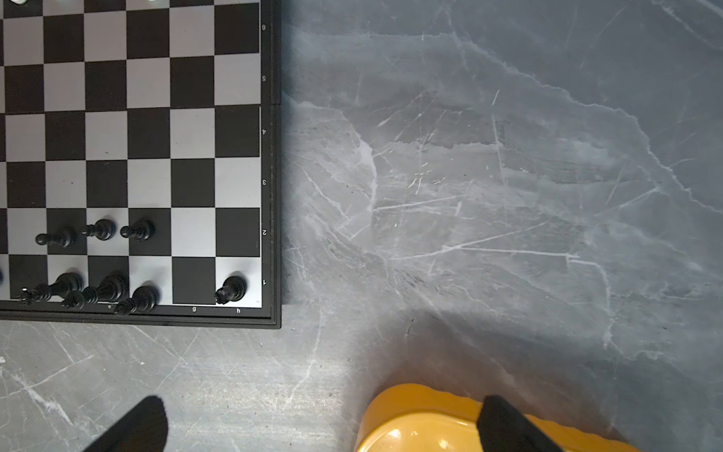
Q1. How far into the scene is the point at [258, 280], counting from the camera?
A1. Around 23.8 centimetres

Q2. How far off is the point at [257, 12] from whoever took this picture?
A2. Around 23.5 centimetres

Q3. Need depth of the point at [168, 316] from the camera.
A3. Around 23.5 centimetres

